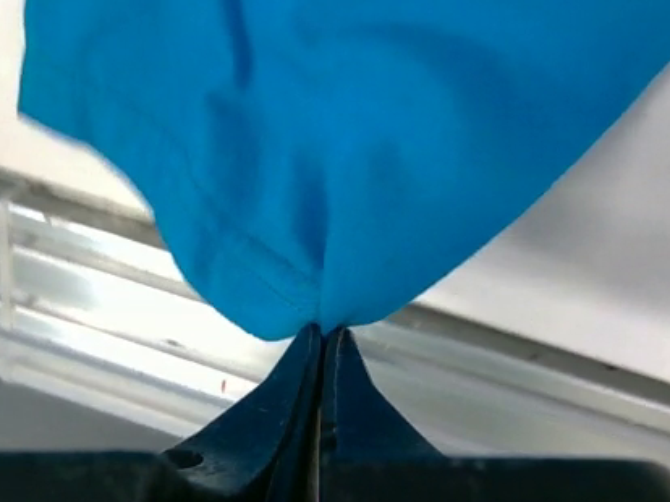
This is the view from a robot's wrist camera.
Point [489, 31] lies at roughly 0.170 m from the camera.
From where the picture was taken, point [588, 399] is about 0.222 m away.
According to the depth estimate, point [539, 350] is 0.220 m from the camera.
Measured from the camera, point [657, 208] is 0.188 m away.
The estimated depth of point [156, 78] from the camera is 0.198 m.
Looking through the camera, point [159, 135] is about 0.206 m away.
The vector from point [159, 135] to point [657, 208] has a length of 0.156 m.
